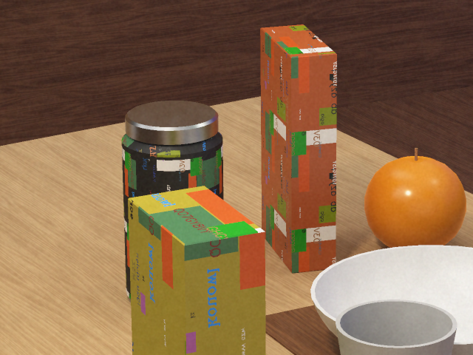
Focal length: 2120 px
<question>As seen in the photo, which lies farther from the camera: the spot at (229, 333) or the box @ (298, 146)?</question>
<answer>the box @ (298, 146)</answer>
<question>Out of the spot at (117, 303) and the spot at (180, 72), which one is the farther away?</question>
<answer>the spot at (180, 72)</answer>
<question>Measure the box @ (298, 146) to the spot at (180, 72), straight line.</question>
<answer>approximately 310 cm</answer>
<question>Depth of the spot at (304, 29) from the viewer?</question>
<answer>approximately 171 cm</answer>
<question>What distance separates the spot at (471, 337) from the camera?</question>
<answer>approximately 156 cm</answer>
